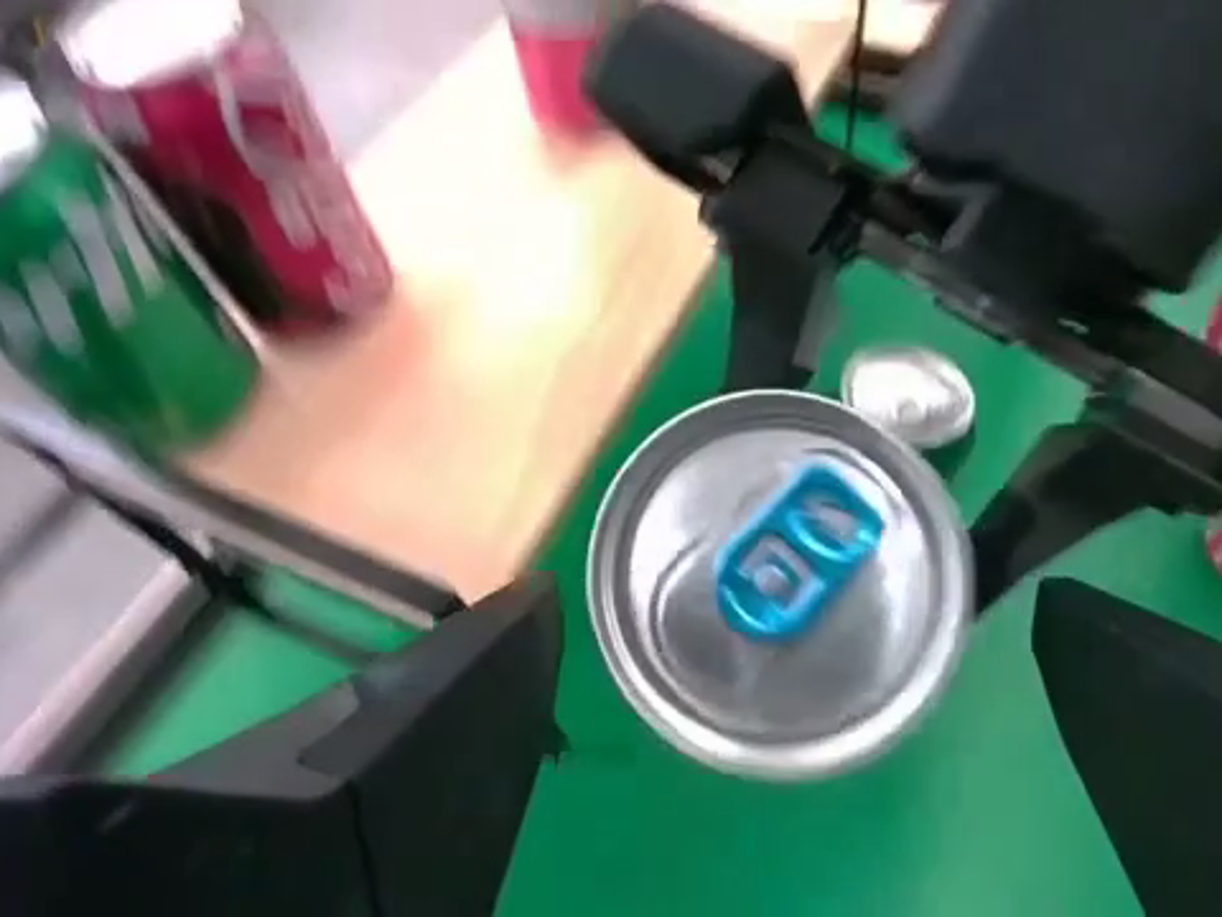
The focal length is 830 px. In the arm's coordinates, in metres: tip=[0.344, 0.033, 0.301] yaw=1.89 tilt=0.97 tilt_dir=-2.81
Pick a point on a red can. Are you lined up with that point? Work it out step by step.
Red can: pixel (189, 80)
Where the gripper would land if lowered vertically: (797, 652)
Error right in the image ≈ -0.178 m
Error up in the image ≈ 0.198 m
Image right, in the arm's axes = (cos(yaw), sin(yaw)) = (cos(1.89), sin(1.89)) = (-0.314, 0.949)
Image up, in the arm's axes = (-sin(yaw), cos(yaw)) = (-0.949, -0.314)
Move = error right * image right + error up * image up = -0.178 * (-0.314, 0.949) + 0.198 * (-0.949, -0.314) = (-0.132, -0.231) m
New position = tip + move = (0.344, 0.033) + (-0.132, -0.231) = (0.212, -0.198) m
Distance to move = sqrt((-0.132)^2 + (-0.231)^2) = 0.266 m
Lined up (within 0.02 m)? 0.266 >= 0.02, so no
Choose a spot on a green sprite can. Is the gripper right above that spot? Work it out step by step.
Green sprite can: pixel (42, 255)
Where the gripper would land if lowered vertically: (797, 652)
Error right in the image ≈ -0.210 m
Error up in the image ≈ 0.140 m
Image right, in the arm's axes = (cos(yaw), sin(yaw)) = (cos(1.89), sin(1.89)) = (-0.314, 0.949)
Image up, in the arm's axes = (-sin(yaw), cos(yaw)) = (-0.949, -0.314)
Move = error right * image right + error up * image up = -0.210 * (-0.314, 0.949) + 0.140 * (-0.949, -0.314) = (-0.067, -0.243) m
New position = tip + move = (0.344, 0.033) + (-0.067, -0.243) = (0.277, -0.210) m
Distance to move = sqrt((-0.067)^2 + (-0.243)^2) = 0.252 m
Lined up (within 0.02 m)? 0.252 >= 0.02, so no
